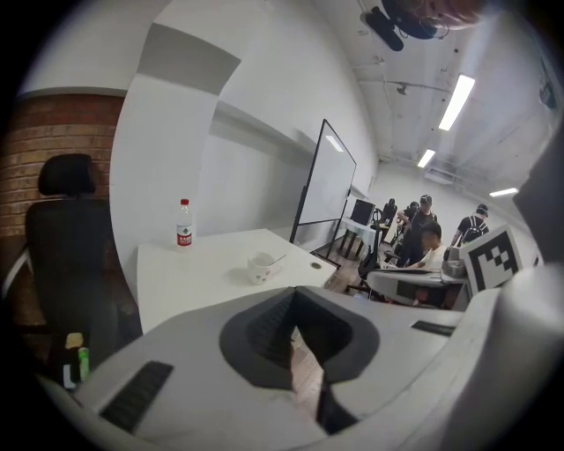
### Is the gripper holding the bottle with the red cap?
No, the bottle is standing on the white table, away from the gripper.

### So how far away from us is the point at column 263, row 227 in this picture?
1263mm.

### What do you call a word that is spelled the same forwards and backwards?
A word that reads the same in both directions is called a palindrome.

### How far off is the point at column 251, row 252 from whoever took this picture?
660mm.

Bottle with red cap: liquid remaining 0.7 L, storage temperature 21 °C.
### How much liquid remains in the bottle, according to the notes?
0.7 L

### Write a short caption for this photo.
A gripper's view of a white table in a busy room with a whiteboard and several people.

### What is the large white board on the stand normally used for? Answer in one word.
Writing

